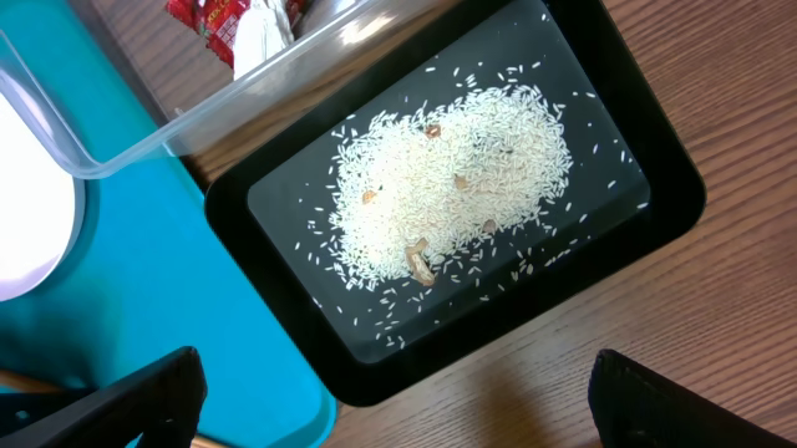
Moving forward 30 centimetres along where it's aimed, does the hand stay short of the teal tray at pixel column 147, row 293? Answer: no
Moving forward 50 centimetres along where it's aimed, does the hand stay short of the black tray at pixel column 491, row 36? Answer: no
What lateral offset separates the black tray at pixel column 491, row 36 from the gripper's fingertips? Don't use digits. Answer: right by six centimetres
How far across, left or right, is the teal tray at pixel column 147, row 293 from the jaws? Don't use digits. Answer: left by twenty centimetres
